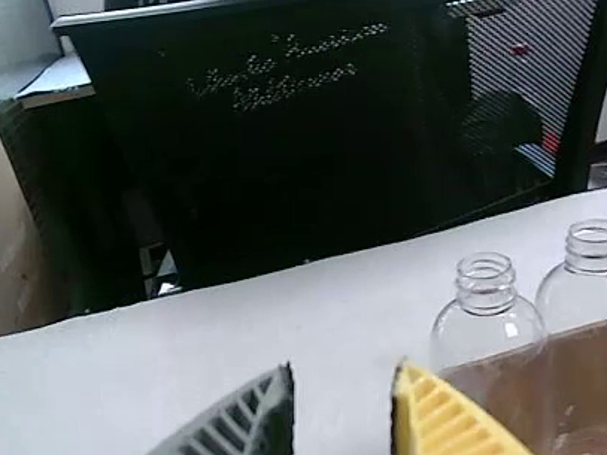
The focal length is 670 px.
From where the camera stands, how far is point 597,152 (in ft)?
7.327

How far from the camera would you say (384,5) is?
19.24 inches

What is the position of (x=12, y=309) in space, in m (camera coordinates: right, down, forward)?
(-0.513, 0.146, 1.222)

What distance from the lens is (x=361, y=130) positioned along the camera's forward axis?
58.5cm

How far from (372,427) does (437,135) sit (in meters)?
0.343

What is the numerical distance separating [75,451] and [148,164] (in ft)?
1.043

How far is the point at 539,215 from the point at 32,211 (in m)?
1.187

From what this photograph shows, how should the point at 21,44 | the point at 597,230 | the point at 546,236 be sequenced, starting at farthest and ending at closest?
the point at 21,44 > the point at 546,236 > the point at 597,230

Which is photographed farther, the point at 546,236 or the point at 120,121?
the point at 120,121

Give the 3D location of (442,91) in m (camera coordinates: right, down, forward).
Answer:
(0.118, -0.116, 0.571)

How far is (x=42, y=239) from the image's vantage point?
4.700ft

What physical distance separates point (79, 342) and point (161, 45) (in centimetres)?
22.5

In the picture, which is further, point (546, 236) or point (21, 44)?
point (21, 44)

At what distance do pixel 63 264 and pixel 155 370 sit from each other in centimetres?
119.3

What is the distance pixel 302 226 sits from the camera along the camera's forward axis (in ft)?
2.144

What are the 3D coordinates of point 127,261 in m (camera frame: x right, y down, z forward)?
(-0.499, 0.098, 1.944)

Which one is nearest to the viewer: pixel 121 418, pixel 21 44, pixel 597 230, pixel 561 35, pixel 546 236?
pixel 597 230

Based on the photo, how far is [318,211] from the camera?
64.2cm

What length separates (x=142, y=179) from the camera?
25.14 inches

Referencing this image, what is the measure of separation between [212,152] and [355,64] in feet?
0.499

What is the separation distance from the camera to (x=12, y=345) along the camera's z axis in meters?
0.472

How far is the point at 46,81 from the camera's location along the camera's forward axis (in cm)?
163.9
